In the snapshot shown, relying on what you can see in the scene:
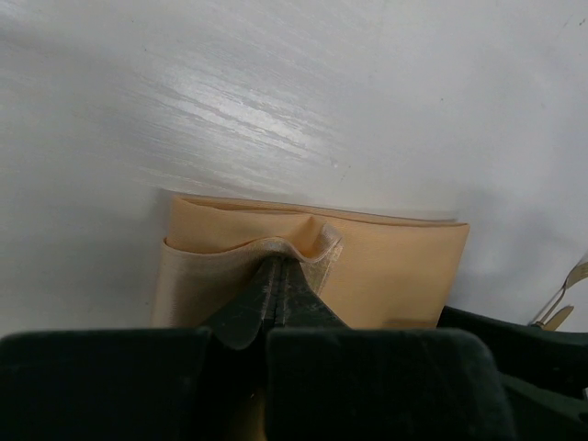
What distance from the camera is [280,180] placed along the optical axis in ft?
0.465

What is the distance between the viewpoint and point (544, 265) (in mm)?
308

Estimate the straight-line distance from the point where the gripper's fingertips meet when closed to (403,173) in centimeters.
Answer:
7.7

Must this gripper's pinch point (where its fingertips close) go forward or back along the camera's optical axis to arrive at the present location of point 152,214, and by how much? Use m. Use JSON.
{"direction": "back", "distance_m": 0.029}

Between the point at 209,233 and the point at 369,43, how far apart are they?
9.7 centimetres

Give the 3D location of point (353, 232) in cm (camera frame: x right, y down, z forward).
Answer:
(2.6, 0.3, 16.5)

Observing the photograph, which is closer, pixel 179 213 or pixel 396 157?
pixel 179 213

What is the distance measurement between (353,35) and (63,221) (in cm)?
12.0

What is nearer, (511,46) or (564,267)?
(511,46)

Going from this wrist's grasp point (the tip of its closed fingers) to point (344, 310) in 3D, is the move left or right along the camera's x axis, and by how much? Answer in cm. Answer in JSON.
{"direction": "right", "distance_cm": 3.0}

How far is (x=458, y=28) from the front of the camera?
6.42 inches

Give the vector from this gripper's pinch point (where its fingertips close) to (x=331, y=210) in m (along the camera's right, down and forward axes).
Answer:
(0.021, -0.023, 0.010)

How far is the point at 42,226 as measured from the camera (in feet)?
0.344

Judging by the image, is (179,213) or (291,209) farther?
(291,209)

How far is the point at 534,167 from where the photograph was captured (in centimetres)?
24.1

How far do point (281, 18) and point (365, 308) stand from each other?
0.139 meters

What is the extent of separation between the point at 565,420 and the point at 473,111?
0.478 feet

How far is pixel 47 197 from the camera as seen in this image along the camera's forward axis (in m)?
0.103

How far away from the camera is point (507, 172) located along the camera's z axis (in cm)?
22.5

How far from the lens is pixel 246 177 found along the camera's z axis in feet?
0.439

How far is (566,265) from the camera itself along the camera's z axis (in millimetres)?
335

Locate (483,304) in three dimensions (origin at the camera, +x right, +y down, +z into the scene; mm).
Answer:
(143, 60, 272)

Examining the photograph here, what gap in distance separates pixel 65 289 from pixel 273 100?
94mm

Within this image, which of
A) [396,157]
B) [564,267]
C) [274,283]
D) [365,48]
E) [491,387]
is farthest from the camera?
[564,267]

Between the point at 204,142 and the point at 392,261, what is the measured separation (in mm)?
113

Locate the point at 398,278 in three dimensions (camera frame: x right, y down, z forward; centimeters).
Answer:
(5.5, 2.8, 19.3)

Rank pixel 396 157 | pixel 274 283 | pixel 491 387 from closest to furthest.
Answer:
1. pixel 491 387
2. pixel 274 283
3. pixel 396 157
